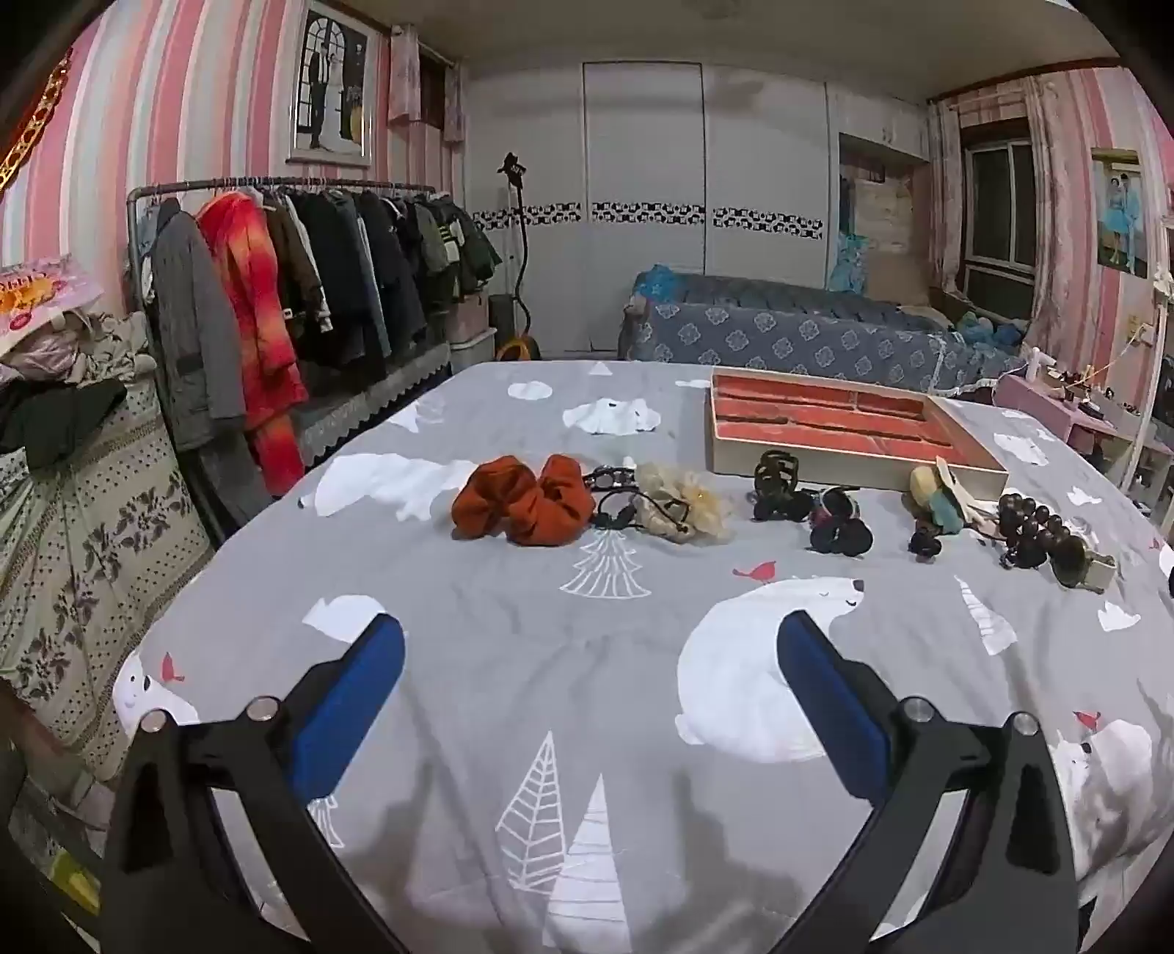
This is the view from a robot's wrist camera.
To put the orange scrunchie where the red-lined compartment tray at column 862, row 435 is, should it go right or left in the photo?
right
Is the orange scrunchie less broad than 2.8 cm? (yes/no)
no
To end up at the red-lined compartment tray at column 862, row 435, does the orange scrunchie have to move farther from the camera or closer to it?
farther
